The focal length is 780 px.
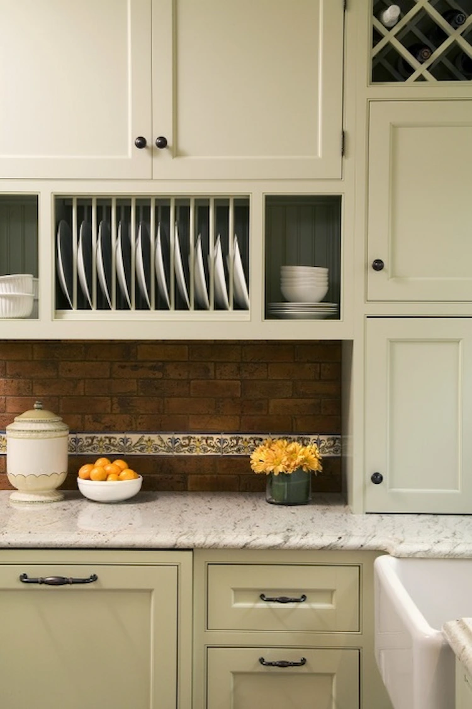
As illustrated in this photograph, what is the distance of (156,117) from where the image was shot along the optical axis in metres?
2.18

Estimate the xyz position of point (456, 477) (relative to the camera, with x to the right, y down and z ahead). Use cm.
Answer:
(62, 35, 220)

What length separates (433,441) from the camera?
2.19 m

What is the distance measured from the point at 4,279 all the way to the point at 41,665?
1.06 metres

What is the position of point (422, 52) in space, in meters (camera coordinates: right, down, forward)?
(0.53, -0.86, 2.21)

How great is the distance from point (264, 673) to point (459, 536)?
61 cm

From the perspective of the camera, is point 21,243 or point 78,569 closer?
point 78,569

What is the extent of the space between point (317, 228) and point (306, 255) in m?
0.10

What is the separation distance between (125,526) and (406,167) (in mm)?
1251

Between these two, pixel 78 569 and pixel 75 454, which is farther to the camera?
pixel 75 454

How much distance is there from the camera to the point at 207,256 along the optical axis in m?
2.40

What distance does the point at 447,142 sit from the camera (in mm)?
2168

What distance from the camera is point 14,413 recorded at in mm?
2574

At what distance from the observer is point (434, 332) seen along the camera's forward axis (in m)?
2.18

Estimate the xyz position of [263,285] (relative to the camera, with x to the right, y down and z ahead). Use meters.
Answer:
(0.08, -0.20, 2.23)

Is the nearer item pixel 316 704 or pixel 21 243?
pixel 316 704

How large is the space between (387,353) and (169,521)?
2.51ft

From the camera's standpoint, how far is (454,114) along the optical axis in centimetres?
217

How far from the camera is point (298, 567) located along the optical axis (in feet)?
6.56

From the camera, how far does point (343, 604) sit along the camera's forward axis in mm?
1995

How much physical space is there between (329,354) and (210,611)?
37.0 inches
